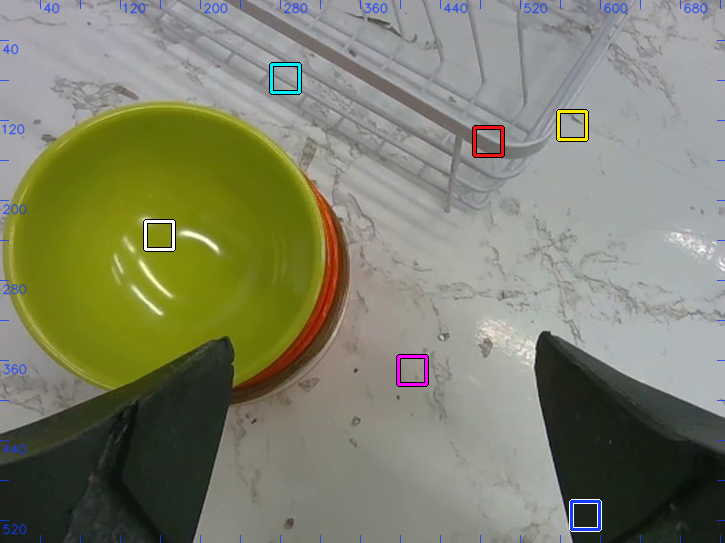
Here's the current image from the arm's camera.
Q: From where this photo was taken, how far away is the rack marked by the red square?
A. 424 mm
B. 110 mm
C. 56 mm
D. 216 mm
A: D
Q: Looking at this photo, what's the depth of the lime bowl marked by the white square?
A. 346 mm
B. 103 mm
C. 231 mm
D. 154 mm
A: C
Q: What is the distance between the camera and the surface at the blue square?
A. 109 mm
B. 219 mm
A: A
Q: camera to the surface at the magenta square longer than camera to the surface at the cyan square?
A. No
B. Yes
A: A
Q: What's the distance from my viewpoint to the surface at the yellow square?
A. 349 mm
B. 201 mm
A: A
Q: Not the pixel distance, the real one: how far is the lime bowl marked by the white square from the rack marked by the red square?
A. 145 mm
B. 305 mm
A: A
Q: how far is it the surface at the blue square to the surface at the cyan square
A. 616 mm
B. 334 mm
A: B
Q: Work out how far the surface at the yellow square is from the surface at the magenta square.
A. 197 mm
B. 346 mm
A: A
